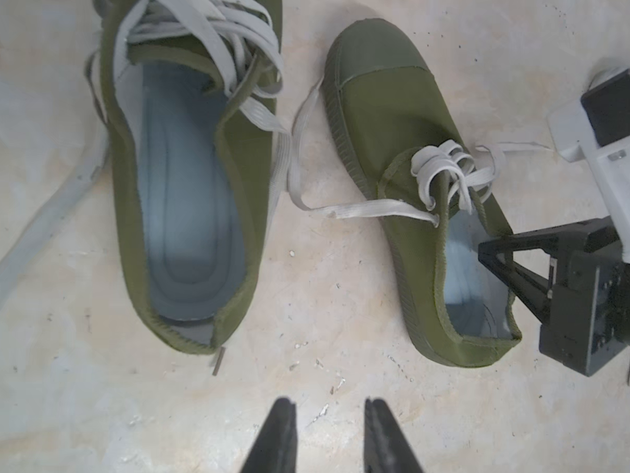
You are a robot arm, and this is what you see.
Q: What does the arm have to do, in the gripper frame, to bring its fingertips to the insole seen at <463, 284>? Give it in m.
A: Go 0.108m right, 0.075m down and 0.149m forward.
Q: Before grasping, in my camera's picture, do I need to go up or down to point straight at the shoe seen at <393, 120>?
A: Nudge it up.
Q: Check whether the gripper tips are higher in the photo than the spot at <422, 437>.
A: Yes.
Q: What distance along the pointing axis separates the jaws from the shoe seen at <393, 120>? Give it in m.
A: 0.191m.
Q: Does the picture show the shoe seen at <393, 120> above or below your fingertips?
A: In the picture, the shoe seen at <393, 120> is above the fingertips.
